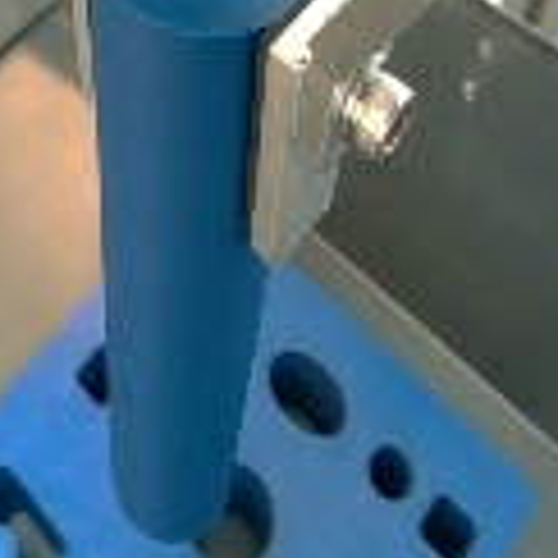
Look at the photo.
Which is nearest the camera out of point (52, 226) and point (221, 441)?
point (221, 441)
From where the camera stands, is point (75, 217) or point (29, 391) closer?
point (29, 391)
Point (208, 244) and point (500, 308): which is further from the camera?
point (500, 308)
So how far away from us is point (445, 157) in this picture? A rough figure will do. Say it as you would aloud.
forty-two centimetres
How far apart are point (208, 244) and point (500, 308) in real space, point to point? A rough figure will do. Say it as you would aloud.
thirty-three centimetres
